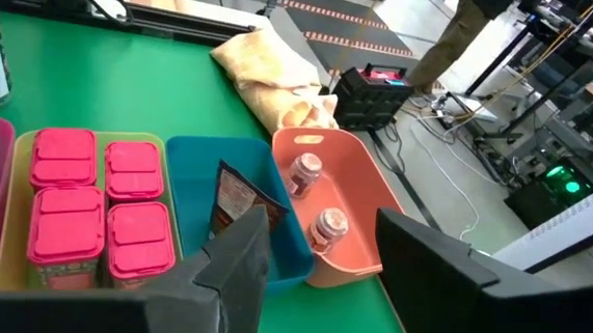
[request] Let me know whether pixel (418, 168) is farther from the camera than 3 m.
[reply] No.
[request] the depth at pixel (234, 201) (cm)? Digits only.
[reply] 34.8
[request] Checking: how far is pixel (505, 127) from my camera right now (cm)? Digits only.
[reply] 302.4
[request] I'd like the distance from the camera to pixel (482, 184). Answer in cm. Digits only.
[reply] 245.6
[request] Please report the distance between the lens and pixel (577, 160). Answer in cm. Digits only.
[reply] 209.6
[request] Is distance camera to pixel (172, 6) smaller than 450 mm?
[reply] No.
